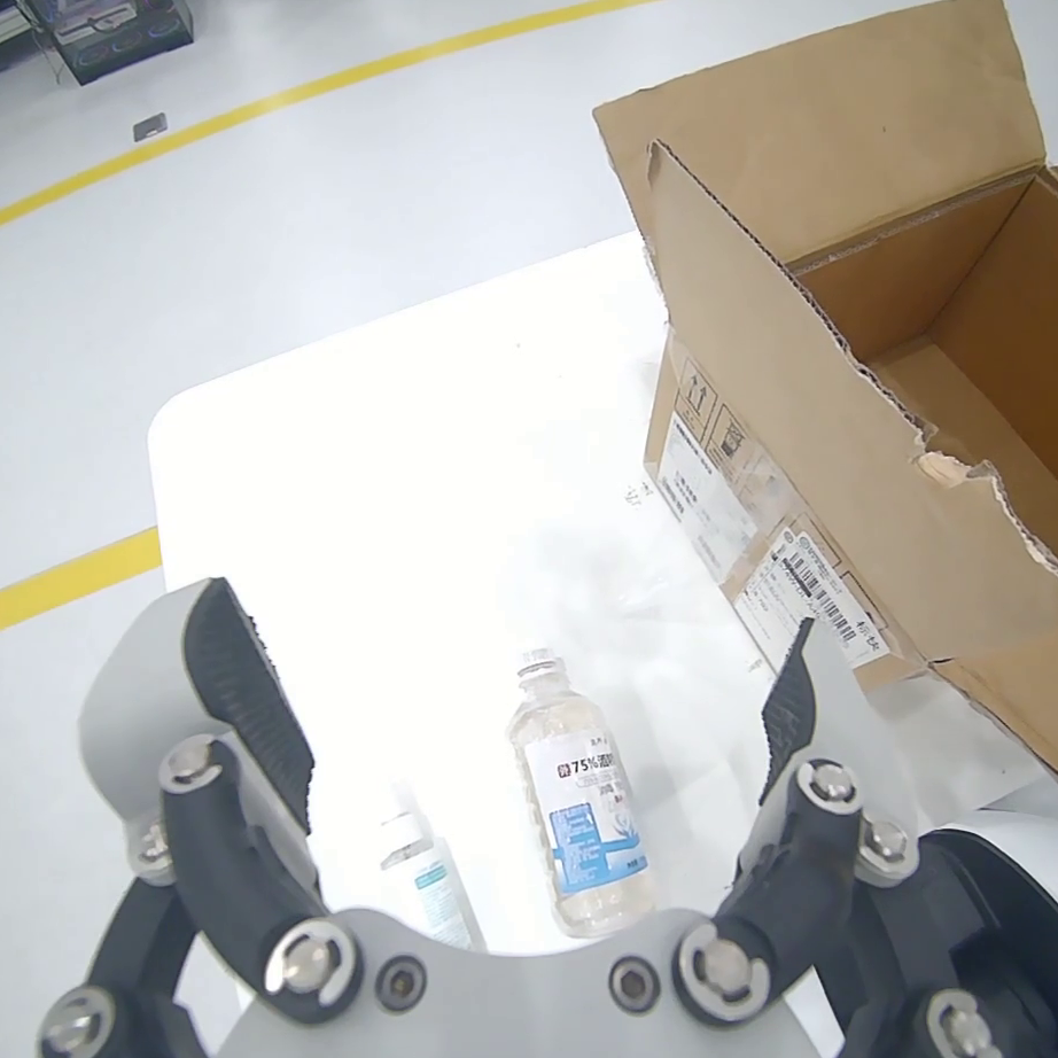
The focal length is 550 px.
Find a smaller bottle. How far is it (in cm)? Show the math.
Pixel: (429, 896)
Endpoints: (388, 882), (450, 860)
Apparent size = √((450 - 388)² + (882 - 860)²) = 66 px
True size ≈ 4.2 cm
Depth = focal length · true size / apparent size = 550 · 4.2 / 66 = 35.0 cm
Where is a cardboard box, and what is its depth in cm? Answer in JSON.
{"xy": [1005, 375], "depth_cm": 43.1}
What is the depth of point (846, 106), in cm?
30.7
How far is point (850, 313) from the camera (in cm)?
37.9
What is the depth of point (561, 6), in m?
1.90
